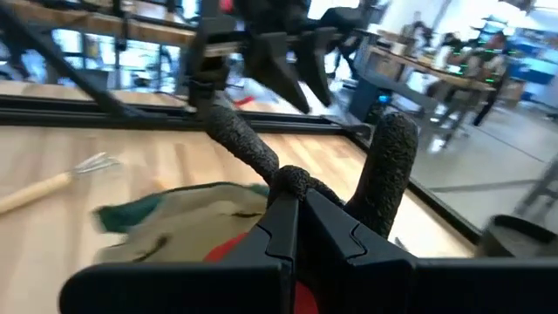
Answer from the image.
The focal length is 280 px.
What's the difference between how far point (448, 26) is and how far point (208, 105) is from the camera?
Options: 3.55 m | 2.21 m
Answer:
3.55 m
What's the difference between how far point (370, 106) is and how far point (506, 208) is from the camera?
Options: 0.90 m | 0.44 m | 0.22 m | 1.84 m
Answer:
0.90 m
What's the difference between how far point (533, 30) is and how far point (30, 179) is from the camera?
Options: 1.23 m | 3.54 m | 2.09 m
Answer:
3.54 m
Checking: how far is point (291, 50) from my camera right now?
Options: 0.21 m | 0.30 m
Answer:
0.30 m
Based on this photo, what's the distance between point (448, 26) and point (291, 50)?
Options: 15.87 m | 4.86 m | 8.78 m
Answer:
4.86 m
